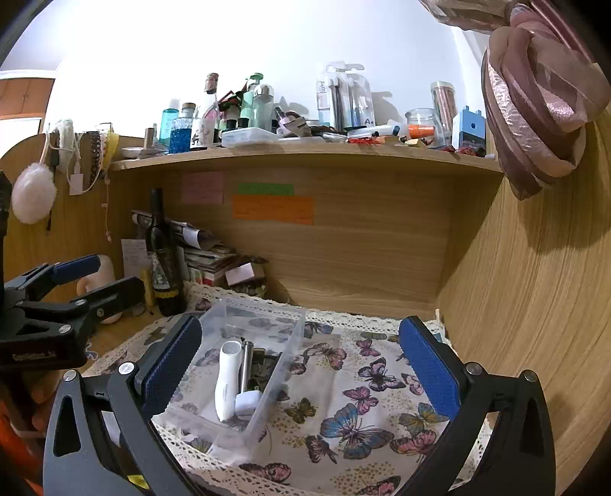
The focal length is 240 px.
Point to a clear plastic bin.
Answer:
(294,317)

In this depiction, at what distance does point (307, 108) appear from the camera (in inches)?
19.11

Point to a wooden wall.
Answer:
[534, 305]

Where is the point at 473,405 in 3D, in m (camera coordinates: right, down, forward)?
(0.051, 0.045, 0.044)

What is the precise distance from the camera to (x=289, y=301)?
1.964 ft

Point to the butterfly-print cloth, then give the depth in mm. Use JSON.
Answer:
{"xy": [354, 416], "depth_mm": 262}

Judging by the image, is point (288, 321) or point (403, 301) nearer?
point (288, 321)

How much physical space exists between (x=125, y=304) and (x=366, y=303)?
521 mm

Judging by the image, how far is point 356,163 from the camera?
15.04 inches

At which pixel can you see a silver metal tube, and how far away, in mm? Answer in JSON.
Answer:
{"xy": [246, 366], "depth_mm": 316}

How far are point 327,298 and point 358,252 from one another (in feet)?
0.460

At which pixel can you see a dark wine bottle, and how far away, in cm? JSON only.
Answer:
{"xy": [164, 260], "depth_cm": 44.9}

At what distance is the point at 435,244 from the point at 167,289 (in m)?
0.608

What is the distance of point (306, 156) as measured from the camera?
0.323 m

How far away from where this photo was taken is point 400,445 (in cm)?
20.1

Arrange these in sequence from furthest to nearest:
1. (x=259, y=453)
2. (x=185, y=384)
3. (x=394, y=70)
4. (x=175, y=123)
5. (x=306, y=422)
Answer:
1. (x=394, y=70)
2. (x=175, y=123)
3. (x=185, y=384)
4. (x=306, y=422)
5. (x=259, y=453)

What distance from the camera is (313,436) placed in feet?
0.755

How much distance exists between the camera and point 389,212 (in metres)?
0.485

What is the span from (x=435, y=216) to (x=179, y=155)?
0.525m

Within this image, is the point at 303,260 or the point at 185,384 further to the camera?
the point at 303,260

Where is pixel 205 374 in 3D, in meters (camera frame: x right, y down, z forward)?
(-0.150, 0.193, 0.322)

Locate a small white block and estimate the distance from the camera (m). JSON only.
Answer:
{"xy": [247, 405], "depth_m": 0.244}

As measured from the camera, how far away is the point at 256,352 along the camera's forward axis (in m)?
0.371
